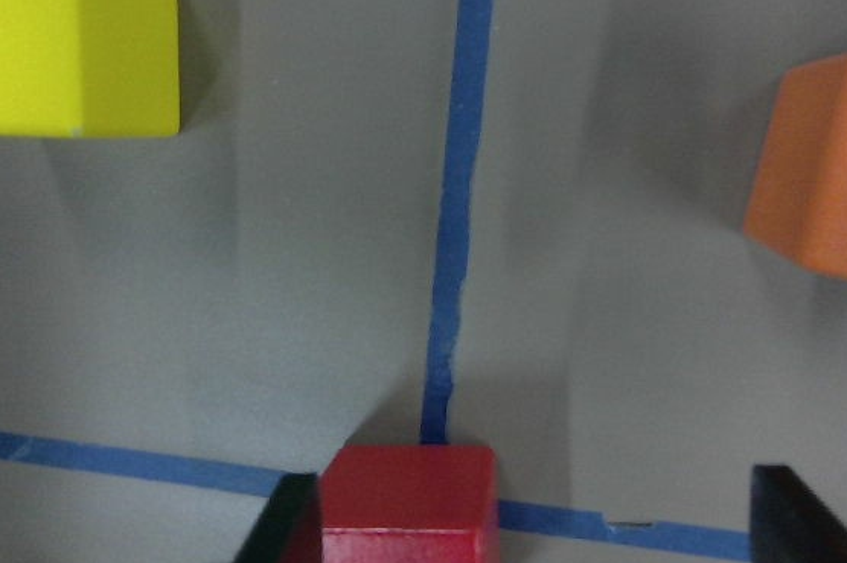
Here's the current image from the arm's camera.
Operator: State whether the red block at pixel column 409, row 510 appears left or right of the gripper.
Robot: left
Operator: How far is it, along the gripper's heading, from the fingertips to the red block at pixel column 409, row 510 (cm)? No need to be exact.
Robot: roughly 2 cm
